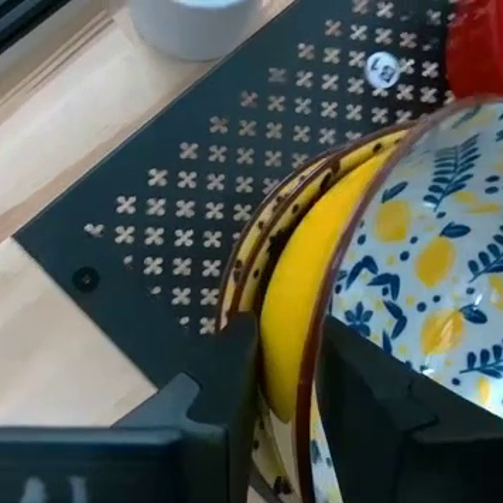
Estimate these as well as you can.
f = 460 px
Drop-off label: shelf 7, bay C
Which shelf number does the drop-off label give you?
Shelf 7

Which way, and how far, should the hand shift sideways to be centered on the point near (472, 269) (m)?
0.066 meters right.

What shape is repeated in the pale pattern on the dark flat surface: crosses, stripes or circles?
Crosses

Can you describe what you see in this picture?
Your dark gripper is around a nested stack of patterned bowls, above a dark mat with pale marks on a light wooden surface.

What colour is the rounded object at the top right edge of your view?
Red

